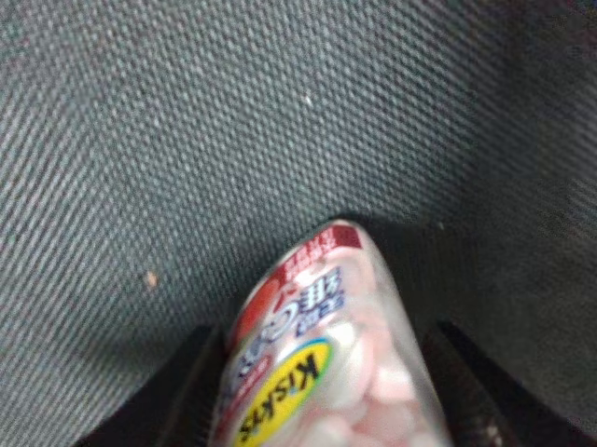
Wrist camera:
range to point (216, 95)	4.4 inches.
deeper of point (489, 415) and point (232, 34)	Point (232, 34).
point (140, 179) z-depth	4.6 inches.
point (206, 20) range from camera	4.1 inches.
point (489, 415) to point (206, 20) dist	3.2 inches.
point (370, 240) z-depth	4.6 inches.
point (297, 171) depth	4.7 inches.
